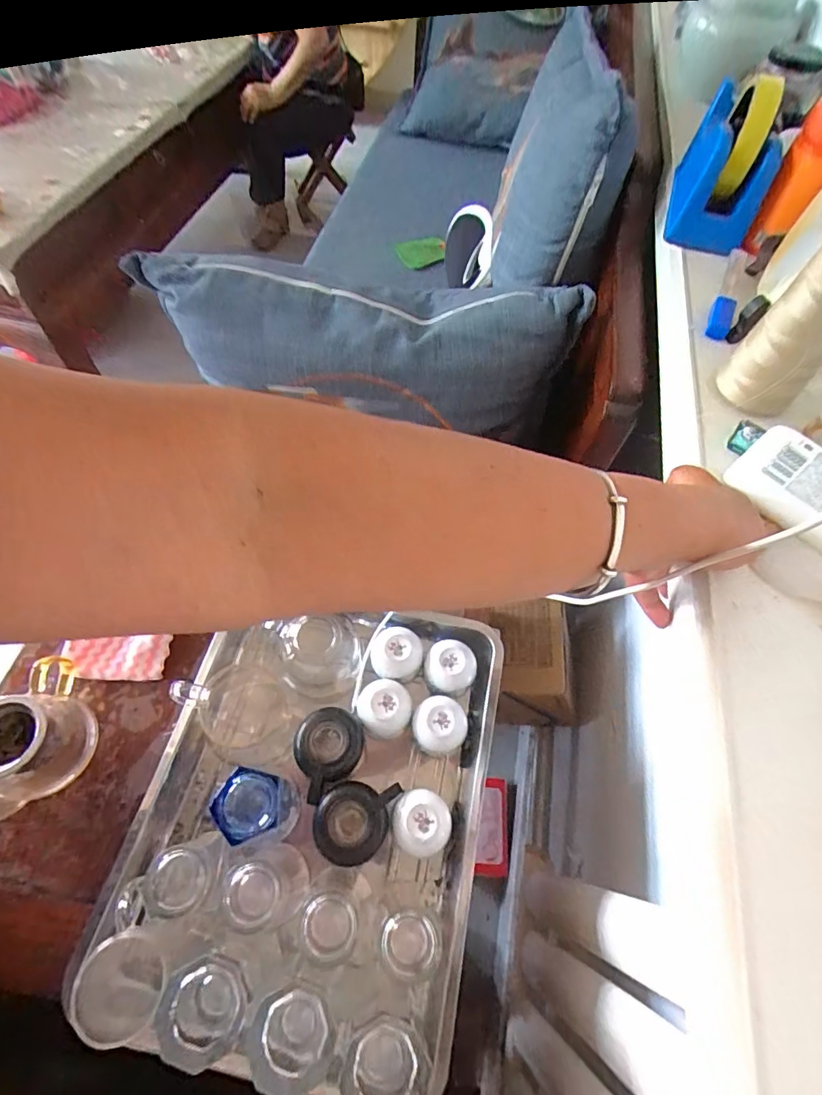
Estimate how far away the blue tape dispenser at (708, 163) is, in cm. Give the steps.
Edges: (735, 98), (663, 236)
Real size ≈ 15.2 cm
Size in pixels = √((735 − 663)² + (236 − 98)²) = 156 px
Focal length ≈ 490 px
Distance from the camera = focal length × real size ÷ size in pixels = 490 × 15.2 ÷ 156 = 47.7 cm
